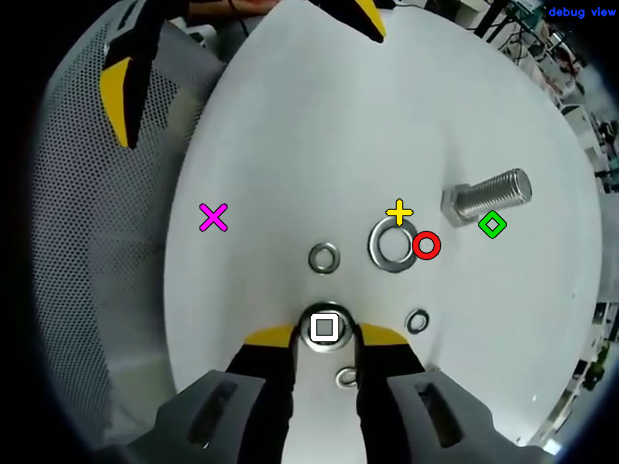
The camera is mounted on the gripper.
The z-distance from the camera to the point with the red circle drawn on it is 0.125 metres.
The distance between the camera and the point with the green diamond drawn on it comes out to 0.125 metres.
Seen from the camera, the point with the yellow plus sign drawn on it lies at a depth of 0.126 metres.
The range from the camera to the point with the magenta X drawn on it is 0.128 metres.
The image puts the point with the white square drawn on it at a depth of 0.123 metres.
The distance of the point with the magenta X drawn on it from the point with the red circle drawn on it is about 0.146 metres.
